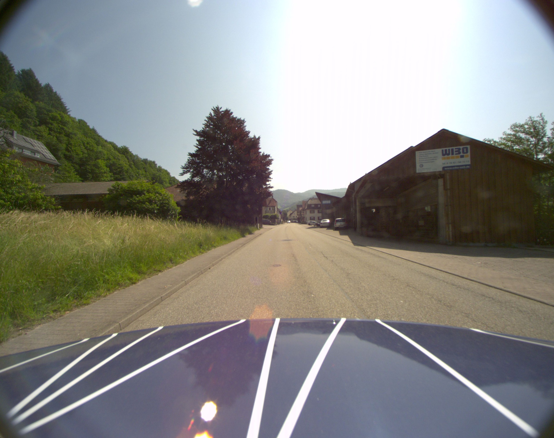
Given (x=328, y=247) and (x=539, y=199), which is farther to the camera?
(x=539, y=199)

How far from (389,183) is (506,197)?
651 centimetres

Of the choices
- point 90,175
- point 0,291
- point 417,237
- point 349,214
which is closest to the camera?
point 0,291

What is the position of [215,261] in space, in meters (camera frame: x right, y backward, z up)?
(-2.52, -7.82, -1.61)

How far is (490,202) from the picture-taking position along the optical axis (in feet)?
40.4

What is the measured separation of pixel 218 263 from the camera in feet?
24.8

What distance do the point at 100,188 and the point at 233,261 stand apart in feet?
95.7

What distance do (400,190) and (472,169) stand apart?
6629mm

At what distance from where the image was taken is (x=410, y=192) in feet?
59.5

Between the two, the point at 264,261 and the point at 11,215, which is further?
the point at 11,215

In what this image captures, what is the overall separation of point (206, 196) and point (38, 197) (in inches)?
445

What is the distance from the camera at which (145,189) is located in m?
22.3

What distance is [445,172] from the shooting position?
42.7 feet

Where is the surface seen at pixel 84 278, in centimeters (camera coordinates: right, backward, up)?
(-397, -399, -117)

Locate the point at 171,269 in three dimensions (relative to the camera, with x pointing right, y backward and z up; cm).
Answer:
(-347, -633, -155)

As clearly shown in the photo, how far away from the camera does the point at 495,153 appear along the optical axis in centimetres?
1229

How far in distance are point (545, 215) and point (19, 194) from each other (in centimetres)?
3197

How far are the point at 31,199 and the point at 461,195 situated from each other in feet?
81.5

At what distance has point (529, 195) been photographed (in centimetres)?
1196

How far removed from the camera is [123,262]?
4.93 m

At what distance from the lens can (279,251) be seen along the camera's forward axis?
1038cm

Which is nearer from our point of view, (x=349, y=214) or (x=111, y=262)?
(x=111, y=262)

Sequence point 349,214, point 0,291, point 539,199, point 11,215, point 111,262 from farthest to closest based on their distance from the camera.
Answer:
point 349,214 → point 539,199 → point 11,215 → point 111,262 → point 0,291
